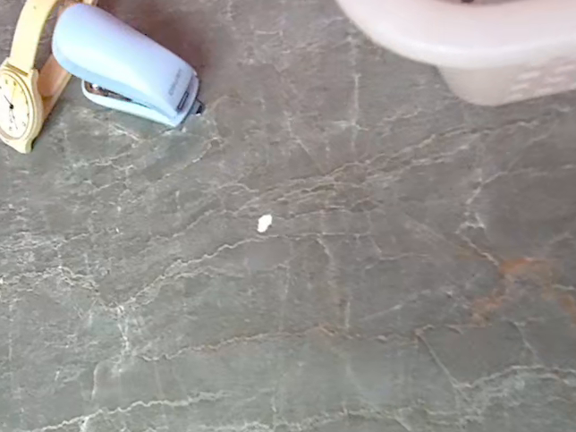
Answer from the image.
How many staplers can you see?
There is one stapler.
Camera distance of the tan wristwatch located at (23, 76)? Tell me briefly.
I'd estimate 26.3 centimetres.
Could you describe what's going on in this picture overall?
This is a view looking down at a grey, stone-like surface with pale veins and some rusty orange patches. A yellowish watch and a light blue stapler sit at the upper left, and part of a pale pink plastic container shows at the upper right. A tiny white piece of something lies by itself near the middle.
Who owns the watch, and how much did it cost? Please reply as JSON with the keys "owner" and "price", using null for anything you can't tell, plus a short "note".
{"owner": null, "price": null, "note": "The photo doesn't show who owns the watch or what it cost."}
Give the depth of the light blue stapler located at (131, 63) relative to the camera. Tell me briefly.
Close to 24.0 centimetres.
